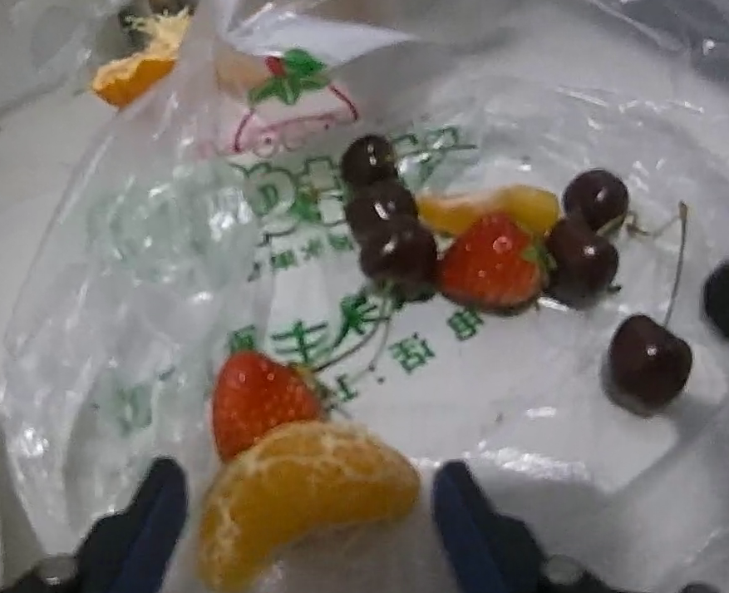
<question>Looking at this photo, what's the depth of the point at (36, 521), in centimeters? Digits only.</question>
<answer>11.6</answer>
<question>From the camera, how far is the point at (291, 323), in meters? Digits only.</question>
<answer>0.182</answer>
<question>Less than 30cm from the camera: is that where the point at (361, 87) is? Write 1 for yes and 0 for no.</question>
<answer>1</answer>
